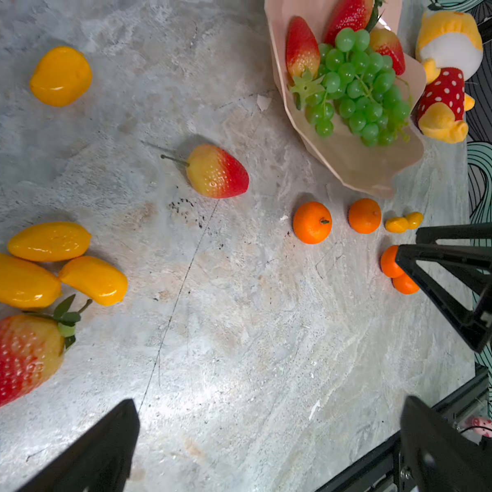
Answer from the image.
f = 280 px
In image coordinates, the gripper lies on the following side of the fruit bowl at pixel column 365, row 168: left.
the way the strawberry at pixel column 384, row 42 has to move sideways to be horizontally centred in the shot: left.
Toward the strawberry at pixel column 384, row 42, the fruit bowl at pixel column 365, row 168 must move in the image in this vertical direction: up.
